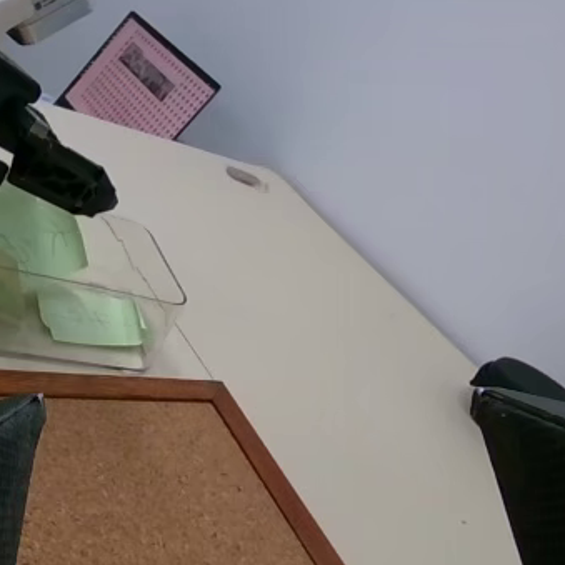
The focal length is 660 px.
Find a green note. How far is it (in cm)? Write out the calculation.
Location: (82, 315)
Edge pixels: (41, 312), (144, 320)
Size in the image = √((144 − 41)² + (320 − 312)²) = 103 px
True size ≈ 6.0 cm
Distance = focal length × true size / size in the image = 660 × 6.0 / 103 = 38.4 cm
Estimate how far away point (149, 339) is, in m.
0.397
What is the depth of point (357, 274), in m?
0.748
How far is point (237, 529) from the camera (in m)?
0.325
